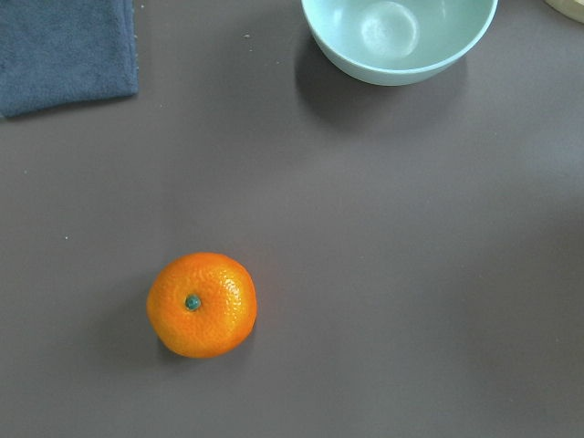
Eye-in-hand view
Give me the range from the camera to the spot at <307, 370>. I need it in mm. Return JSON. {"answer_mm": 307}
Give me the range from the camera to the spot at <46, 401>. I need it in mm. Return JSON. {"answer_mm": 315}
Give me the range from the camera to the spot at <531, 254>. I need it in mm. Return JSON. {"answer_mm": 309}
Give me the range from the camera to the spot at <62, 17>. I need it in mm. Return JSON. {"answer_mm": 358}
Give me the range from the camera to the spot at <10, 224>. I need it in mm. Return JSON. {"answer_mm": 342}
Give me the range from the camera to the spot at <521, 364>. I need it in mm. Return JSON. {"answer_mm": 297}
